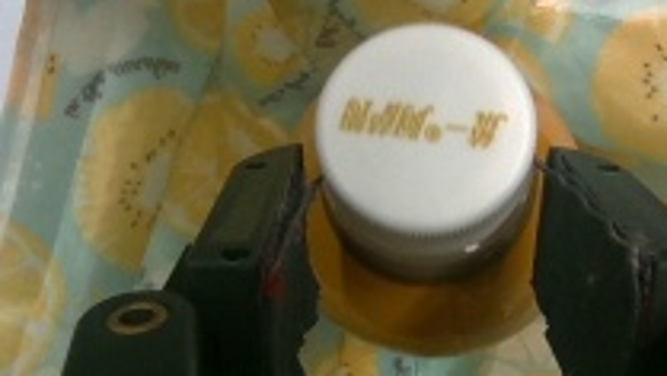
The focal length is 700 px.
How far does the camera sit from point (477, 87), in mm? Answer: 78
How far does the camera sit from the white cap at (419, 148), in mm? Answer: 77
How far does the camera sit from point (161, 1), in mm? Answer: 178
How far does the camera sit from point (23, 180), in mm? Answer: 164
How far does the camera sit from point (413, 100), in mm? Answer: 78
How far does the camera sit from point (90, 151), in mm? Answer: 175
